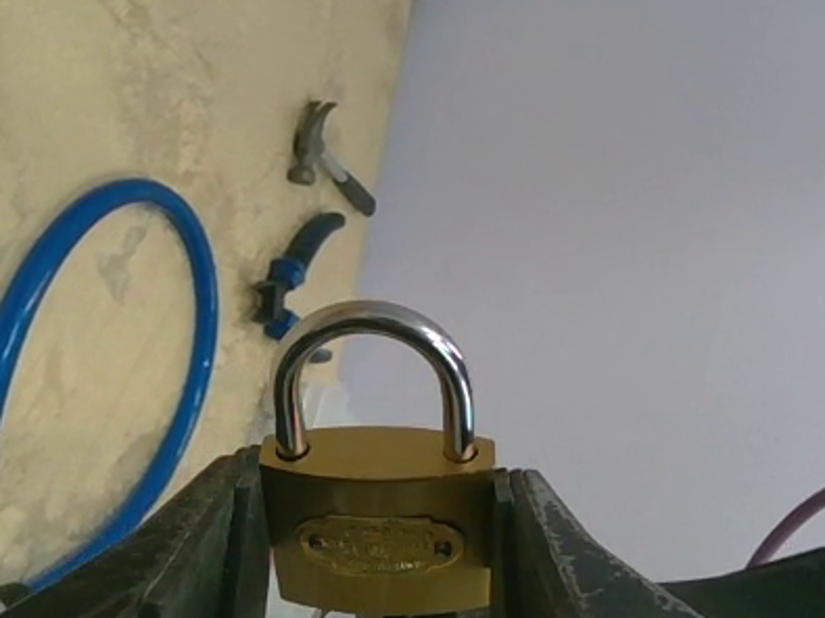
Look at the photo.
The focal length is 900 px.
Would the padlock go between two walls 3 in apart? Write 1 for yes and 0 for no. 1
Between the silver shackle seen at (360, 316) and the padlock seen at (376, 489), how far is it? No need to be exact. I get 1 in.
